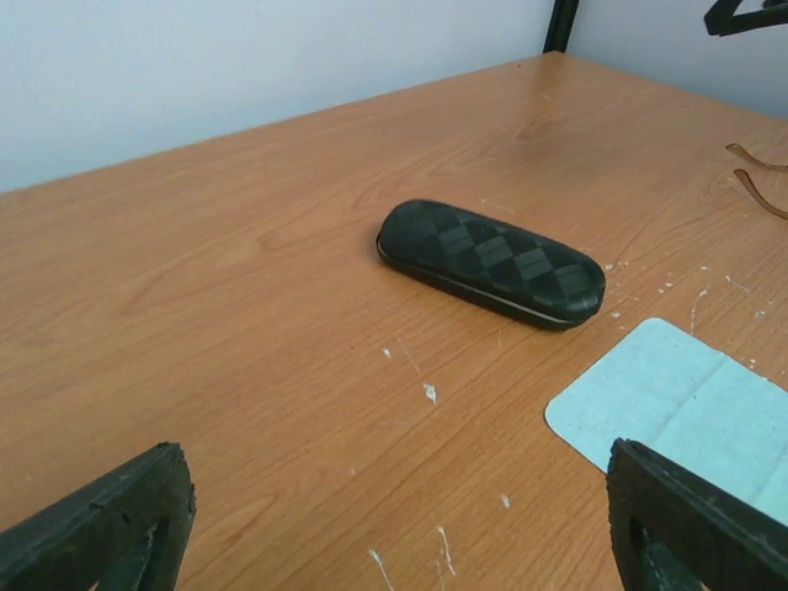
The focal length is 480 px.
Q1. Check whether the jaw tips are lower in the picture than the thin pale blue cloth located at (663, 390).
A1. Yes.

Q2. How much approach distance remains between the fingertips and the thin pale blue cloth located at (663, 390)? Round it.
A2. The thin pale blue cloth: 17 cm.

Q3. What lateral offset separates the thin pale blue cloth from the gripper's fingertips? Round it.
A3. 16 cm to the right, more or less.

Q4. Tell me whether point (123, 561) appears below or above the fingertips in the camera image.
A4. In the camera image, point (123, 561) is below the fingertips.

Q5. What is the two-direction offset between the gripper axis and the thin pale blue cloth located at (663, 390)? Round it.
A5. You'd move 16 cm to the right and 10 cm down.

